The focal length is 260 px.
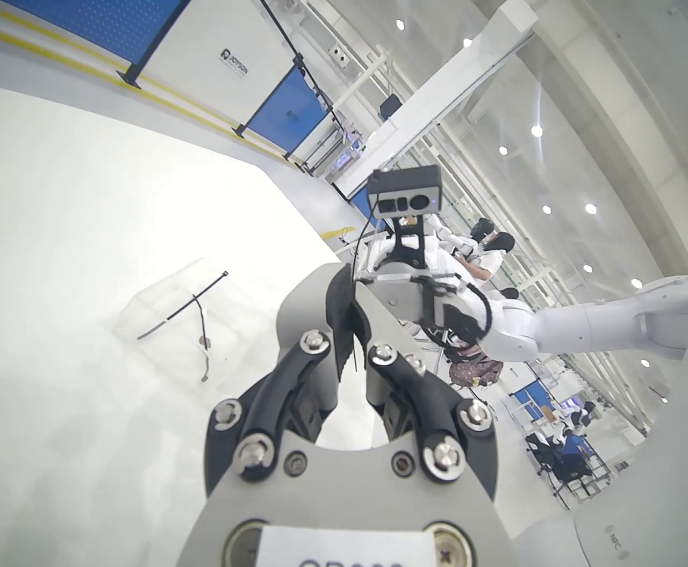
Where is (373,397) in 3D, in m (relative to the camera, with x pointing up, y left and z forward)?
(-0.040, -0.009, 0.090)

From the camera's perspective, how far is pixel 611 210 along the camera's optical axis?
3.83 metres

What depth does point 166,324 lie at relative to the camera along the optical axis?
22.6cm

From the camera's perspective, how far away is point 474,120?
15.395ft

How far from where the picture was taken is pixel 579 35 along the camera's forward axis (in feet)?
9.34

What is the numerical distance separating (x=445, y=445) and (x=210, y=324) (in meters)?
0.27

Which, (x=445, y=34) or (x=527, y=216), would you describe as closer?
(x=445, y=34)

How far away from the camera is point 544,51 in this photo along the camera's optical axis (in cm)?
328.5

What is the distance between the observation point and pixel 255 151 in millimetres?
3152

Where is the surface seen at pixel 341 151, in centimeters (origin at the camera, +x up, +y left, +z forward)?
(248.1, 14.1, 477.1)

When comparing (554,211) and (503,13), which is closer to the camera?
(503,13)

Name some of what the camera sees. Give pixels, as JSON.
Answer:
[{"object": "tie", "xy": [355, 349]}]

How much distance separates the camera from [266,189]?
27.12 inches

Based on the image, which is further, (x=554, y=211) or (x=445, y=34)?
(x=554, y=211)

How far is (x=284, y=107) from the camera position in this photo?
3127mm

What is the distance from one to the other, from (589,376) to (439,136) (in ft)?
17.38

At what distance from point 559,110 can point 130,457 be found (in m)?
5.58

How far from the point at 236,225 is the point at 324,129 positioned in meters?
4.43
